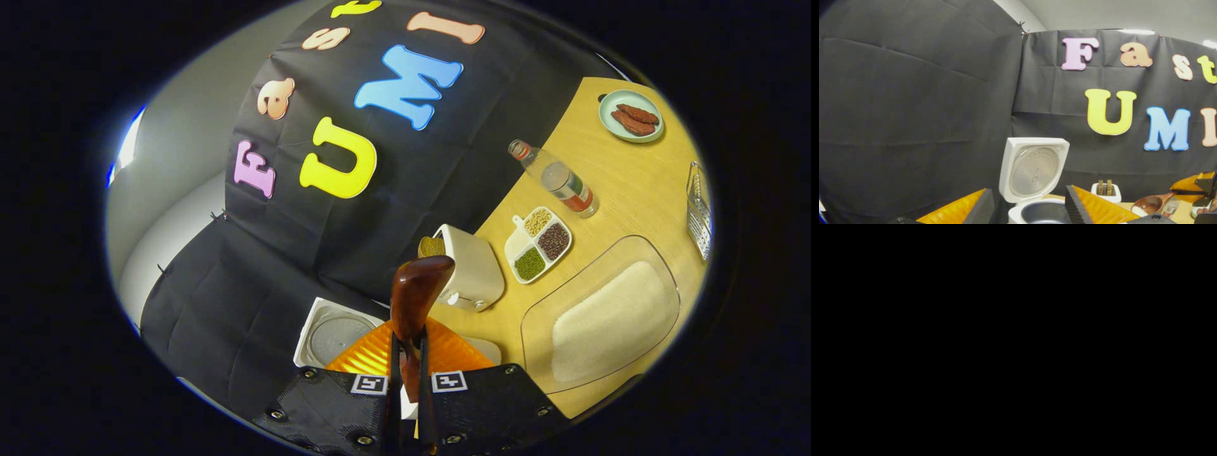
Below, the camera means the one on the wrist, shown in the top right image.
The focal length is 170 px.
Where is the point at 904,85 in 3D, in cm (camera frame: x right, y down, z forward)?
(-45.2, -12.6, 53.2)

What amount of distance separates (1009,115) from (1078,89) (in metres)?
0.524

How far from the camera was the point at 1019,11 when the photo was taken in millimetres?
2204

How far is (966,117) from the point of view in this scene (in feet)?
2.777

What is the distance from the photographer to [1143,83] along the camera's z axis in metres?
0.834

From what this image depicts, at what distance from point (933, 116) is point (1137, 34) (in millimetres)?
1527

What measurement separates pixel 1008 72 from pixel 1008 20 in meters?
0.547

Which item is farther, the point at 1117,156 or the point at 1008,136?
the point at 1008,136

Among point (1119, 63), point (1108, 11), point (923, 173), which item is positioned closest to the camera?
point (923, 173)

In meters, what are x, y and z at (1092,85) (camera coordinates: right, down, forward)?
(0.493, -0.211, 1.000)

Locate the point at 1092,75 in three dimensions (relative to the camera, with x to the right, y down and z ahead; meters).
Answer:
(0.510, -0.294, 1.017)

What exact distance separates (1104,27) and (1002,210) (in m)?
3.356

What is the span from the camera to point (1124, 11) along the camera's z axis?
67.69 inches

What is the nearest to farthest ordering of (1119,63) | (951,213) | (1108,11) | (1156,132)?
(951,213)
(1156,132)
(1119,63)
(1108,11)

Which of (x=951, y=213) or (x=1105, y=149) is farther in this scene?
(x=1105, y=149)

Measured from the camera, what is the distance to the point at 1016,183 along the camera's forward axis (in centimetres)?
43.5

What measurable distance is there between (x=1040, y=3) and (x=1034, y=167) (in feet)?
9.592

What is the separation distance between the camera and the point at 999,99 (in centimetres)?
107.9

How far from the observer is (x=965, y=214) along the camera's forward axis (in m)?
0.092

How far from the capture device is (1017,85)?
1.257 meters

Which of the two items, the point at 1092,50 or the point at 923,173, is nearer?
the point at 923,173

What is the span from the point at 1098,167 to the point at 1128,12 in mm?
2670

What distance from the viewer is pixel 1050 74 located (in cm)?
116.4
